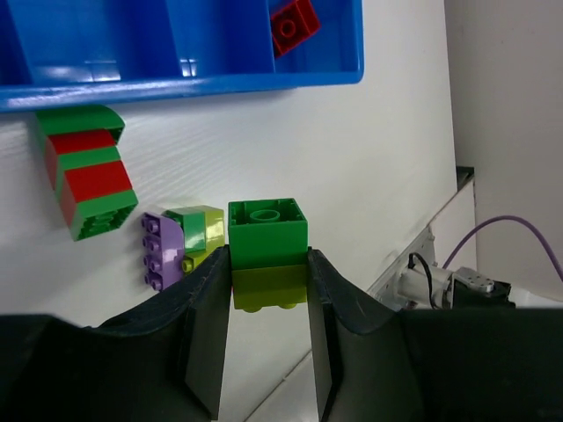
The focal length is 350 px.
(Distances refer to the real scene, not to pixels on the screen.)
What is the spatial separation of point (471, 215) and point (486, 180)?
0.088 metres

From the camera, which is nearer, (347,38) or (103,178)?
(103,178)

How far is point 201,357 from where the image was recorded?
0.090m

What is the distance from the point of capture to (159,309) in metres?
0.081

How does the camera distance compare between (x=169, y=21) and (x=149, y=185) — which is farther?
(x=149, y=185)

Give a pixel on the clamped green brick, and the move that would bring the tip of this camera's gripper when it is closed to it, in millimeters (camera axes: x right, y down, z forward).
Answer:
(266, 230), offset (0, -11, -11)

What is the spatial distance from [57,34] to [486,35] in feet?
2.132

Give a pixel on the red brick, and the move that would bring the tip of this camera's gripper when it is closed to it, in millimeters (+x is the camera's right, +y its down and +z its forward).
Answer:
(293, 25), offset (14, -181, 150)

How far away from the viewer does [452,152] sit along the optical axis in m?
0.669

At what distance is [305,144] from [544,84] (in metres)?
0.468

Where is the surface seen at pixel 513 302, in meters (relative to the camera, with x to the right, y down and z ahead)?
(0.303, 0.122, 0.453)

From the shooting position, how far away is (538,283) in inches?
29.55

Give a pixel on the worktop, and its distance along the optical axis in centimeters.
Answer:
(352, 158), 45.7 centimeters

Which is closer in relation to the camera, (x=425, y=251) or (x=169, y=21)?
(x=169, y=21)

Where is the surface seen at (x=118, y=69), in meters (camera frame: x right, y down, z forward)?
(-0.122, -0.104, 0.250)

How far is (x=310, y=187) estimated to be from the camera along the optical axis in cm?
41.2

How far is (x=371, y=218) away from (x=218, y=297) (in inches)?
16.59

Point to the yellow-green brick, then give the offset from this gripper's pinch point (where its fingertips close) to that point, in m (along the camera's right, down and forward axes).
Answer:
(268, 288), offset (0.000, 0.014, -0.004)

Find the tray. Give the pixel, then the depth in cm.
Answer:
(176, 88), 19.6 cm

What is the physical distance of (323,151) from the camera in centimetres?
41.8

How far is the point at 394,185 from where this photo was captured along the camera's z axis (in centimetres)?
53.8

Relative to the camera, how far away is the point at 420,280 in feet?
1.810
